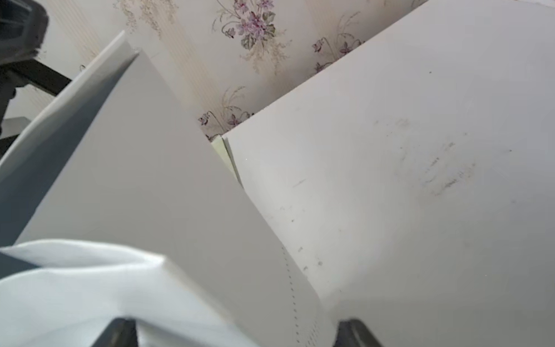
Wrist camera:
From where the picture was taken, the surface at (164, 49) is about 549 mm away.
The scene depth at the surface at (351, 224) is 390 mm.
Straight-line distance, the surface at (236, 110) to the surface at (539, 303): 467 mm.
Between the surface at (337, 284) and the surface at (351, 224), the distance is 60 mm.
